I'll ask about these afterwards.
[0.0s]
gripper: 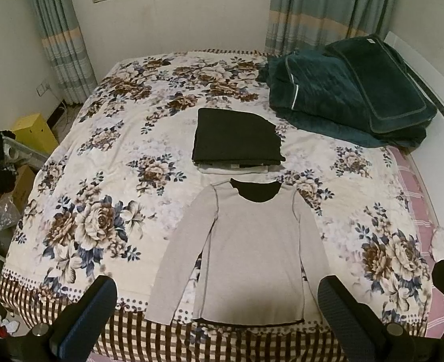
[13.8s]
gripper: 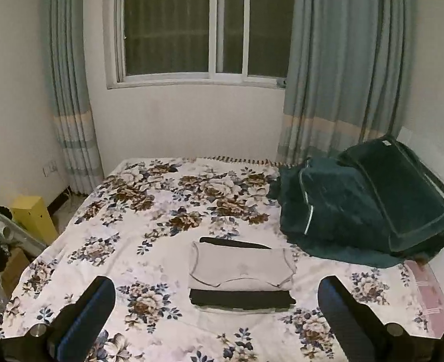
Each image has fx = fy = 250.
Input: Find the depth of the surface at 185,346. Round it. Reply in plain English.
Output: I'd estimate 56cm.
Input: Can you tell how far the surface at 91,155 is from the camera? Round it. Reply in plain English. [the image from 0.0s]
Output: Its depth is about 91cm.
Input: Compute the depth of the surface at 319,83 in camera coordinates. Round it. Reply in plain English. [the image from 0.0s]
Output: The surface at 319,83 sits about 96cm away.
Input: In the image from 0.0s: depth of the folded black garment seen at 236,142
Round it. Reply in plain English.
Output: About 82cm from the camera.
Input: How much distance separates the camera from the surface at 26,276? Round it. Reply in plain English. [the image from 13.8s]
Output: 71cm or so.
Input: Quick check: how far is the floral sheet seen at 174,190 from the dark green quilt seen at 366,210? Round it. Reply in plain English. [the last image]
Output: About 89cm apart.
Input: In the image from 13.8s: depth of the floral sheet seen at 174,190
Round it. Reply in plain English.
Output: Around 122cm.
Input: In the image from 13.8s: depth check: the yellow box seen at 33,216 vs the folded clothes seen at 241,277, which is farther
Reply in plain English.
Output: The more distant is the yellow box.
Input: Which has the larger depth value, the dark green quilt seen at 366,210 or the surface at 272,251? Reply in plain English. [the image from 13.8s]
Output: That would be the dark green quilt seen at 366,210.
